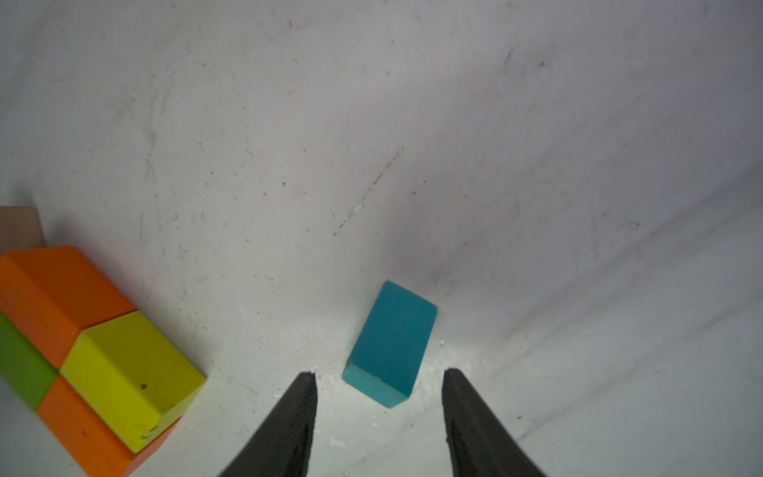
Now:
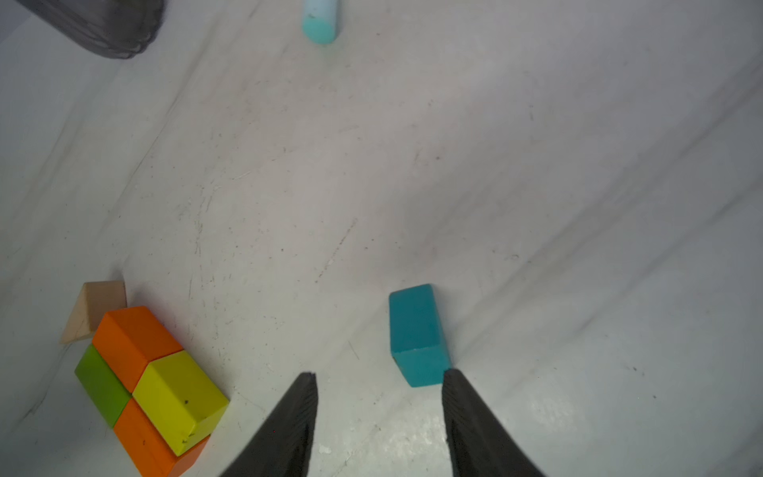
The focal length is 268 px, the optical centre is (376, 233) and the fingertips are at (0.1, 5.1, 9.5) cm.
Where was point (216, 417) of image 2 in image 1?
[188, 399]
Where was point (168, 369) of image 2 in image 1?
[113, 340]
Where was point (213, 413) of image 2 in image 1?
[184, 398]
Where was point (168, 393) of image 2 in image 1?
[115, 374]
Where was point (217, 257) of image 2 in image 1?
[181, 186]
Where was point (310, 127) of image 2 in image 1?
out of view
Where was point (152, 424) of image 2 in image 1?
[94, 410]
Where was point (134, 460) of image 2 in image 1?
[73, 454]
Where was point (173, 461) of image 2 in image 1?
[129, 458]
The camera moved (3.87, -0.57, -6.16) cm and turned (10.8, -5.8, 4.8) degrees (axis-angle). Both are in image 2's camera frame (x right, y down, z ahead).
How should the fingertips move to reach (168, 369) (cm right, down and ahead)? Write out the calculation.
Match in image 1: (113, 340)
Lens distortion: small, but non-square pixels can throw off triangulation
Depth ≈ 20.5 cm
Right of the camera ≈ -16.0 cm
Down from the camera ≈ 9.8 cm
Offset = (right, down, depth) - fingertips = (-16.0, 9.8, 20.5) - (0.1, 5.1, 9.5) = (-16.1, 4.7, 11.0) cm
Is that point where the fingertips would close? no
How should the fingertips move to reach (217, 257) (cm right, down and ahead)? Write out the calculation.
Match in image 1: (181, 186)
Lens distortion: small
With the camera's turn undone = (181, 186) rotated by (-10.8, 5.8, -4.8) degrees = (220, 252)
Parallax in y = 252 - 257 = -5 px, too small to triangulate
Depth ≈ 22.8 cm
Right of the camera = (x - centre x) · depth / focal length = (217 - 376) · 22.8 / 268 = -13.5 cm
Down from the camera = (y - centre y) · depth / focal length = (257 - 233) · 22.8 / 268 = 2.0 cm
Offset = (right, down, depth) - fingertips = (-13.5, 2.0, 22.8) - (0.1, 5.1, 9.5) = (-13.6, -3.1, 13.3) cm
Is that point where the fingertips would close? no
